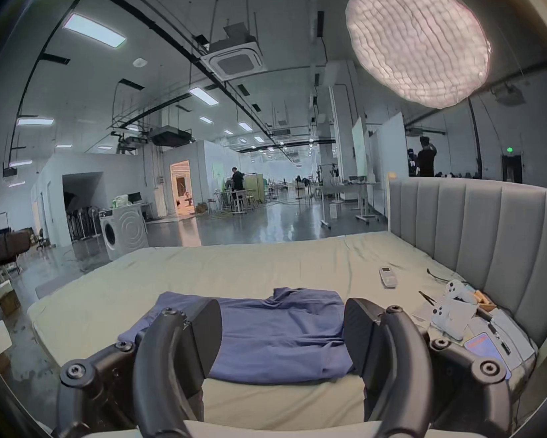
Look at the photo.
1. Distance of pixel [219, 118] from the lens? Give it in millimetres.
approx. 7396 millimetres
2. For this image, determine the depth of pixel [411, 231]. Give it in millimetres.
approx. 803 millimetres
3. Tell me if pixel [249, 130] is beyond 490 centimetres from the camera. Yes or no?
yes
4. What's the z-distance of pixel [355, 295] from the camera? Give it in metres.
approx. 0.539 metres
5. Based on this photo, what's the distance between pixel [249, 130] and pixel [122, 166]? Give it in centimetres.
approx. 565.9 centimetres
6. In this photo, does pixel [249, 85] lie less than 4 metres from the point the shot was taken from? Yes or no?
no
